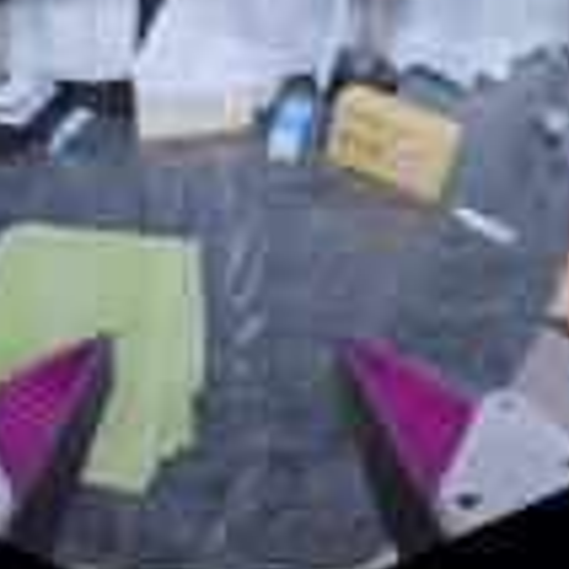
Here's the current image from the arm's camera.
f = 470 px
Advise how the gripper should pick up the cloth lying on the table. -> Pinch a folded edge of the cloth gently and lift it slowly so that it stays folded.
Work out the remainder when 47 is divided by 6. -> The remainder is 5
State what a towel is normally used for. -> A towel is normally used for drying or wiping things.
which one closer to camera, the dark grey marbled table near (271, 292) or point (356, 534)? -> Point (356, 534)
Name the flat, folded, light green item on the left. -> A folded towel
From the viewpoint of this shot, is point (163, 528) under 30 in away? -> Yes
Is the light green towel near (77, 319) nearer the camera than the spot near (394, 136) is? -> Yes
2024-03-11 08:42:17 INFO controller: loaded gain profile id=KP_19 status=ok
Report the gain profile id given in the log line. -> The gain profile id is KP_19.
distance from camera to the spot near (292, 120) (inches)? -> 25.1 in
